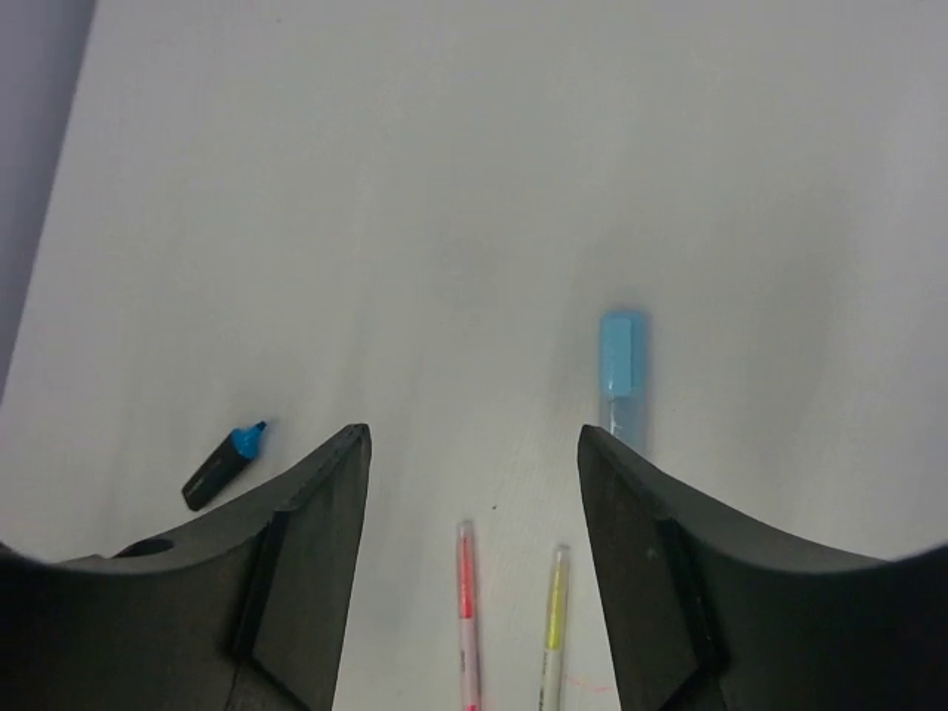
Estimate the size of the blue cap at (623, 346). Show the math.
True size ≈ 4.5 cm
Endpoints: (623, 311), (623, 396)
Size in the image = 396 - 311 = 85 px
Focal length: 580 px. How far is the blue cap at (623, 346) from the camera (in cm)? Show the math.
Depth = focal length · true size / size in the image = 580 · 4.5 / 85 = 30.7 cm
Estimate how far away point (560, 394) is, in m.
0.332
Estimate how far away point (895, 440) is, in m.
0.262
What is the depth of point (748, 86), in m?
0.305
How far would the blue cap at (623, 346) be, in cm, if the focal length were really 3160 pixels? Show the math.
Depth = focal length · true size / size in the image = 3160 · 4.5 / 85 = 167.3 cm
